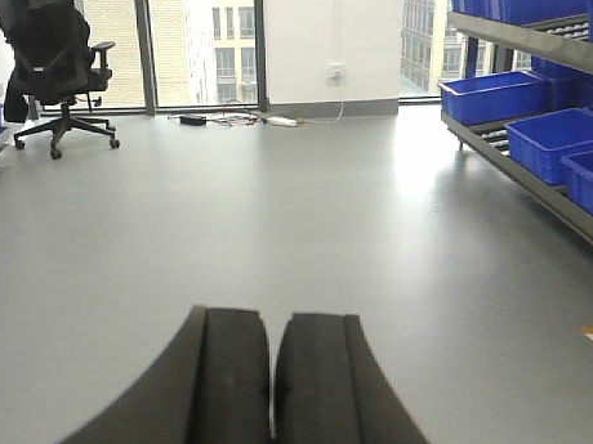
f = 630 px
Query: Estimate the distance between the camera and the brushed stainless-steel shelf at (570,49). Give it in feet.
Result: 7.2 feet
Query: Say the depth of the black office chair at (56,50). Give it in feet.
Result: 11.5 feet
Query: What is the direct line distance between the black office chair at (56,50) and the brushed stainless-steel shelf at (570,49) in feet?
Result: 8.6 feet
Query: Between the spot at (38,201) and the spot at (9,366), what's the distance in feet?
Result: 4.5 feet
